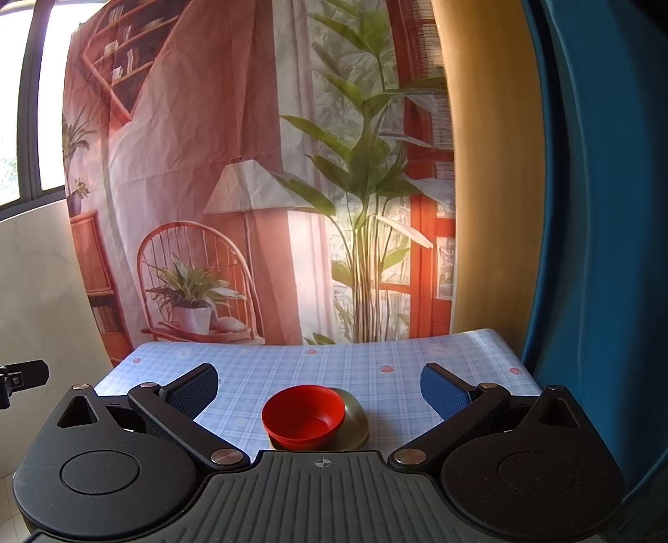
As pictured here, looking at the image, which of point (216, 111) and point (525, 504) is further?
point (216, 111)

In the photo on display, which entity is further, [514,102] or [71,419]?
[514,102]

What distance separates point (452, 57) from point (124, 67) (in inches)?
35.97

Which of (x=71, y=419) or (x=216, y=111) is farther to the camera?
(x=216, y=111)

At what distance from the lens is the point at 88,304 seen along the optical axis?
999 mm

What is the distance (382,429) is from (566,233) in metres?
0.604

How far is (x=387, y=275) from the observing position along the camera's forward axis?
0.723 m

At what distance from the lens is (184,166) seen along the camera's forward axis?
0.709 metres

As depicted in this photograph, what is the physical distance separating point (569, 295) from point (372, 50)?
63.7cm

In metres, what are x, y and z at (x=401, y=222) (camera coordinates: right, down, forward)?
(0.181, -0.154, 0.673)

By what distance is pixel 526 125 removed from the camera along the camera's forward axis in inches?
22.23

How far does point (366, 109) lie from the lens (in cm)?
59.2

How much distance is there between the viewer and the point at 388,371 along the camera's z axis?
600 millimetres

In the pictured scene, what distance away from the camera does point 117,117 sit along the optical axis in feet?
2.240

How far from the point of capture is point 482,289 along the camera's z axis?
2.509 feet

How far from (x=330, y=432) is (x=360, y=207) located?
485 millimetres

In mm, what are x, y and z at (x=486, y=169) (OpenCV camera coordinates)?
(406, -299, 645)

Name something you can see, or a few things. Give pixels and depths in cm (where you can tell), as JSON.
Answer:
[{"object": "blue checked tablecloth", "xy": [342, 367], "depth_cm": 63.3}, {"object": "red bowl", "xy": [304, 412], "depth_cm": 45.8}, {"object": "olive-green plate", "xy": [355, 422], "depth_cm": 42.9}, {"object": "printed backdrop", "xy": [250, 187], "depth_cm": 70.2}, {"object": "blue curtain", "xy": [592, 209]}]
